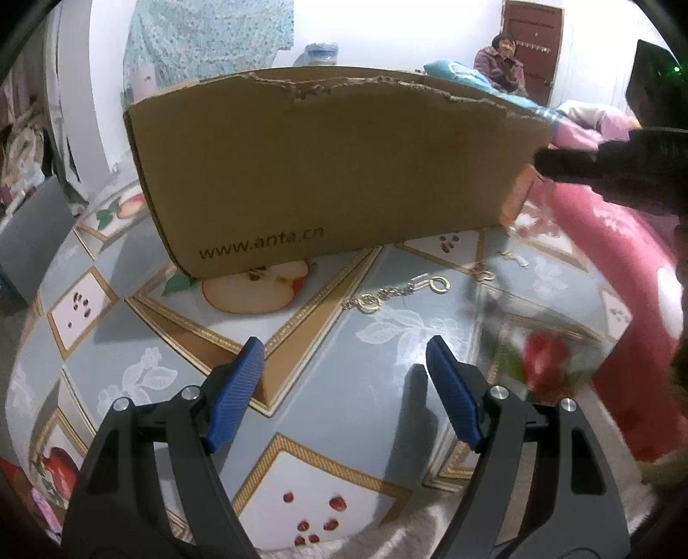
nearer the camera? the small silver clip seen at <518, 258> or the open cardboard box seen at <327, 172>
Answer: open cardboard box
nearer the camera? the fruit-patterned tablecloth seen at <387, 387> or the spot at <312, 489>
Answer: spot at <312, 489>
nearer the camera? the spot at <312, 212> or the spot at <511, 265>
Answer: spot at <312, 212>
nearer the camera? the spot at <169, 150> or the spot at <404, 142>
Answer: spot at <169, 150>
